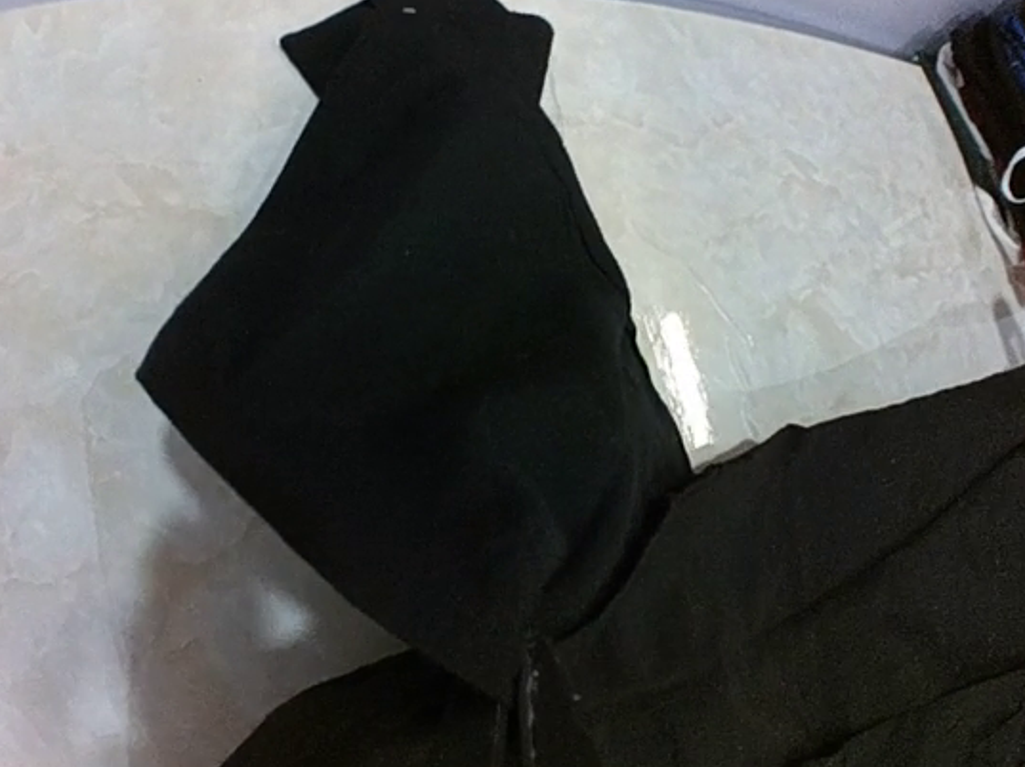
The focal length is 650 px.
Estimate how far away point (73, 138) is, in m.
0.215
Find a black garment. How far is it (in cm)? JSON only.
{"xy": [407, 371], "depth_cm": 21.4}
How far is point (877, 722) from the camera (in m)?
0.251
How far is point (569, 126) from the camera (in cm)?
30.0
